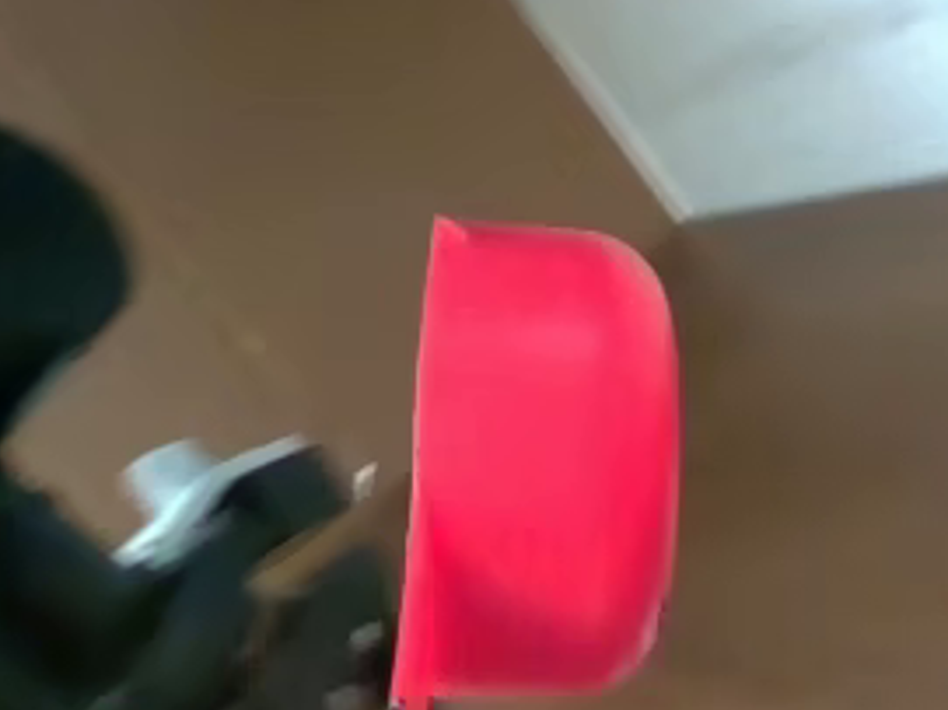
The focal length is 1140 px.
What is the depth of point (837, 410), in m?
0.634
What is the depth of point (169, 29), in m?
0.978
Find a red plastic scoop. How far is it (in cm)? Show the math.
Pixel: (540, 564)
Opposite edges: (529, 691), (562, 231)
Apparent size = √((562 - 529)² + (691 - 231)²) = 461 px
Real size ≈ 4.2 cm
Distance = focal length × real size / apparent size = 1140 × 4.2 / 461 = 10.4 cm
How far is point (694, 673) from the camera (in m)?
0.529
